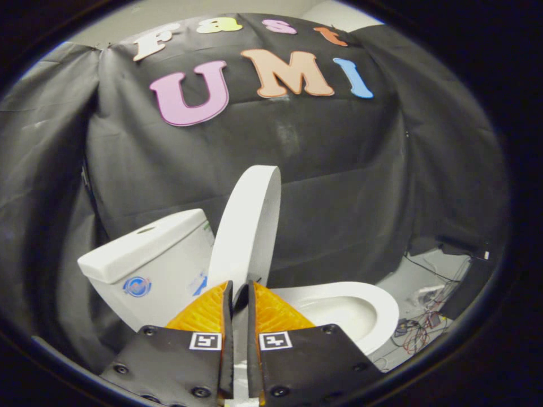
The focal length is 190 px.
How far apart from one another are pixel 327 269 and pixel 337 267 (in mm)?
56

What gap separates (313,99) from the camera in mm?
609

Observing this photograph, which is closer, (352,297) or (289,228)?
(352,297)

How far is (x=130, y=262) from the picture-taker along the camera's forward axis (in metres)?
0.197

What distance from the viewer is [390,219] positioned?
31.92 inches

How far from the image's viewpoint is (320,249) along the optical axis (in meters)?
0.763

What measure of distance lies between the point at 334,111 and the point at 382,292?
0.729m

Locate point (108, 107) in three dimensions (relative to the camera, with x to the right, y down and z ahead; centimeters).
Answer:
(-66.2, -49.6, 44.1)

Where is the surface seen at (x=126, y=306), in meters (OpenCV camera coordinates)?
(-0.205, 0.174, 0.166)

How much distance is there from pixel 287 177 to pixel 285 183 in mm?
29

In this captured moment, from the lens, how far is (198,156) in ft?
1.941

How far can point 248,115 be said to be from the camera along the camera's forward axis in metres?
0.585

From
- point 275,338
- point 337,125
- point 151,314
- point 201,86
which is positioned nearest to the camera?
point 275,338

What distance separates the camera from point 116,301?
16.6 cm

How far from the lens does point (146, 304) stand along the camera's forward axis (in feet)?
0.660

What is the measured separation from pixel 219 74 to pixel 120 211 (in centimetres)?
71.4

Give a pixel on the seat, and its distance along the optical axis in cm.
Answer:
[363,303], 31.8 cm

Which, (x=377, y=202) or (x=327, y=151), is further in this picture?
(x=377, y=202)

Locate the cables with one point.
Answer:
(417,330)
